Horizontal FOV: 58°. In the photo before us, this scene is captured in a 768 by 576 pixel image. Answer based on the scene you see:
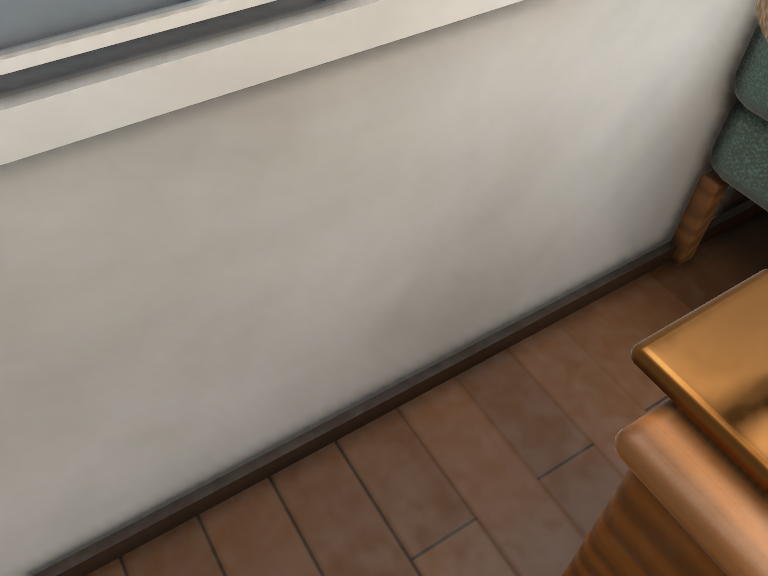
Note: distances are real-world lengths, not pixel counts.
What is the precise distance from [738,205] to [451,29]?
46.65 inches

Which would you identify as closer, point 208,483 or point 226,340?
point 226,340

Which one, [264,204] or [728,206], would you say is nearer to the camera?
[264,204]

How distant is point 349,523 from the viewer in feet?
3.992

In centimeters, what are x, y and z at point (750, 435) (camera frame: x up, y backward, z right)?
(-10.9, -50.8, 27.1)

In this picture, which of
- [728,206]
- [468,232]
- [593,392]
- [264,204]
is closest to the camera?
[264,204]

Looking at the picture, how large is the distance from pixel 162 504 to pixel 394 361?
1.577 ft

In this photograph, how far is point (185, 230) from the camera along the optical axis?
0.812m

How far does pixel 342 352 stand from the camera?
46.47 inches

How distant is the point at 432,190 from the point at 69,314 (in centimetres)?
51.9

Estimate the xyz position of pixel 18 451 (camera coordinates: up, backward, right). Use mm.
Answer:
(-216, -909, -483)

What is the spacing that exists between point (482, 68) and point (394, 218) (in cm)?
24.4

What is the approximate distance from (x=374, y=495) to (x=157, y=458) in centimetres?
39.2

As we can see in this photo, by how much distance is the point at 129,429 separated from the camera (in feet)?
3.297

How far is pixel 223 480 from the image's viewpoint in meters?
1.213

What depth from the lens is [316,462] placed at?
1.292 m

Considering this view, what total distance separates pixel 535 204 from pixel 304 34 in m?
0.626

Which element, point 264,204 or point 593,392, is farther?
point 593,392

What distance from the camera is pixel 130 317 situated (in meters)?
0.858

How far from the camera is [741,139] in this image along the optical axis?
1.332 metres

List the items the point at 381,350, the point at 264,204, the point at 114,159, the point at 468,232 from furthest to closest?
the point at 381,350, the point at 468,232, the point at 264,204, the point at 114,159

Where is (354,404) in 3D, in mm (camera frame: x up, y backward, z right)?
(-225, -1330, -57)

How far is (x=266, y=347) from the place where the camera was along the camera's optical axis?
105.3cm
